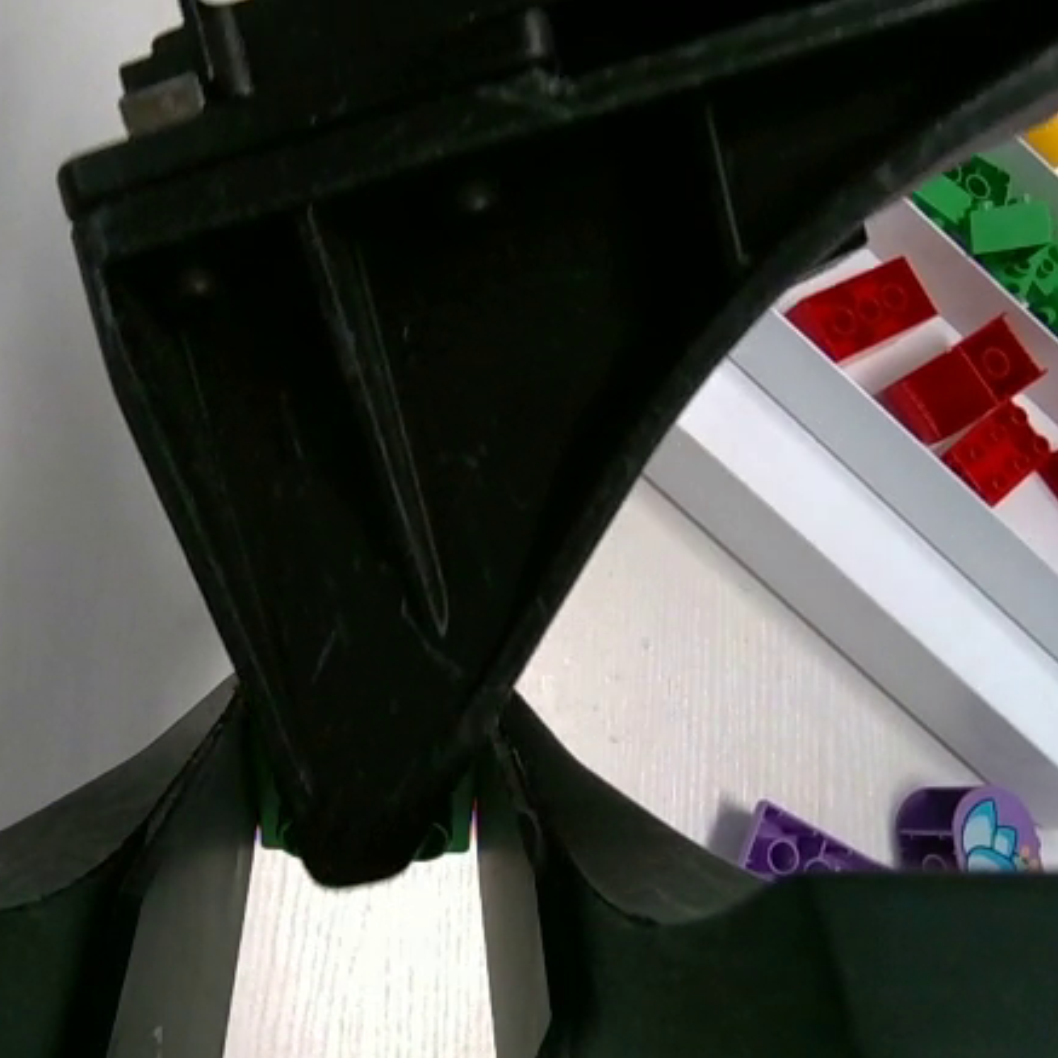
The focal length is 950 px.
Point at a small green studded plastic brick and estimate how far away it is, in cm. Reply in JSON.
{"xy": [1020, 226], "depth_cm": 41.5}
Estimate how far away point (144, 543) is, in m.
0.344
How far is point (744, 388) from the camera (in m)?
0.415
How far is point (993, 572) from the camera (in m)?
0.408
